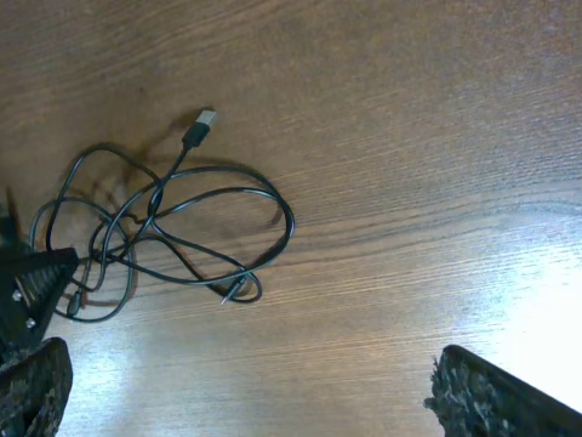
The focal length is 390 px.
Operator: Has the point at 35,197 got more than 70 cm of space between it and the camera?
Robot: No.
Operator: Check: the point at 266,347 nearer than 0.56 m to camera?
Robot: Yes.
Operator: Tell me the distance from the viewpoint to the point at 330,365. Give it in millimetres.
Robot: 317 mm.
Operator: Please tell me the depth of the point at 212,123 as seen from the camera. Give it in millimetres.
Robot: 277 mm.
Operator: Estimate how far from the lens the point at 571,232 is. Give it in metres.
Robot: 0.263 m.
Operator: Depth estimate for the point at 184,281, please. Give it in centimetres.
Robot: 31.5 cm.
